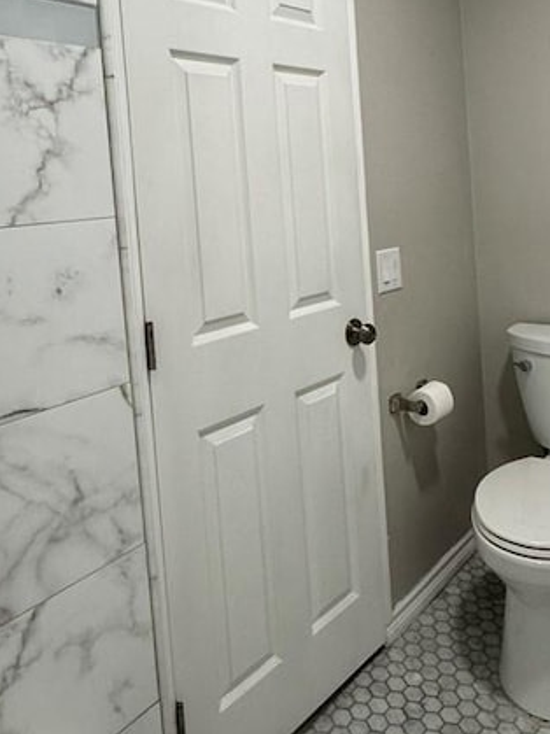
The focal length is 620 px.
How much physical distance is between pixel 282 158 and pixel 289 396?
57 cm

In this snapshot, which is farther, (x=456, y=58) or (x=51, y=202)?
(x=456, y=58)

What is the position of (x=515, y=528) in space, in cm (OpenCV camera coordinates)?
(56, 35, 162)

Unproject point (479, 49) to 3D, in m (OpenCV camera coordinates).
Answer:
(0.71, -1.10, 1.98)

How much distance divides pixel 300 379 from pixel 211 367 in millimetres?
295

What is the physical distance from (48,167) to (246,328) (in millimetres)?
585

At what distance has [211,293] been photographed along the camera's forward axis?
1.29m

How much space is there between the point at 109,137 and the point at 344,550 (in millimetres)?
1227

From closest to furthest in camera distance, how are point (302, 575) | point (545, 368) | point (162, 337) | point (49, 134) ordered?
point (49, 134)
point (162, 337)
point (302, 575)
point (545, 368)

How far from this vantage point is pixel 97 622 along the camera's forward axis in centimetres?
116

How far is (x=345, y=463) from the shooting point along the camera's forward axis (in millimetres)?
1727

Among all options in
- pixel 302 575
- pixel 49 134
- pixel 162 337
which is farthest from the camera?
pixel 302 575

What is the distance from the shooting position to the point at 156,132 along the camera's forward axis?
1.11 metres

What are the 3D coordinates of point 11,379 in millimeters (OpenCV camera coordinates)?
(-406, 9, 956)

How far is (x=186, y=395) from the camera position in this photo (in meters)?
1.28

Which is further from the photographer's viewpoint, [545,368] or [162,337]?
[545,368]

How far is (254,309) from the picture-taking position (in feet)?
4.57

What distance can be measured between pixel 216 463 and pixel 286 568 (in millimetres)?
366

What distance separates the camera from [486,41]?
196cm

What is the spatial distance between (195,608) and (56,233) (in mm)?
820

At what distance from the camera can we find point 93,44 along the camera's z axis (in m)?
0.95

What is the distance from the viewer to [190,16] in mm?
1116

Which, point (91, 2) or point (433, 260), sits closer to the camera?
point (91, 2)
